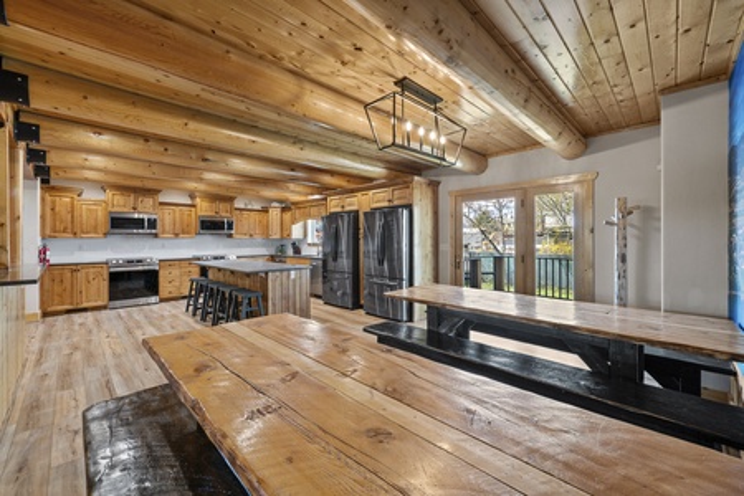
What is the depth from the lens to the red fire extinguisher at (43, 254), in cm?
487.5
